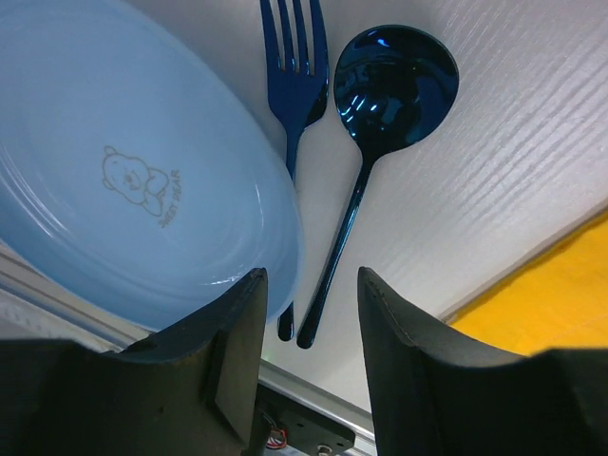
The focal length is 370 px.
- how far do I still have to push forward to be even with the plate at (x=114, y=180)
- Roughly 69 mm ahead of the tips.
- how far forward along the gripper's pointing direction is the fork at (x=291, y=93) relative to the finger tips
- 51 mm.
- left or right of the jaws: the plate at (x=114, y=180)
- I'd say left.
- What side-to-side motion aligns the claw with the fork at (x=291, y=93)?
- 8 mm left, more or less.
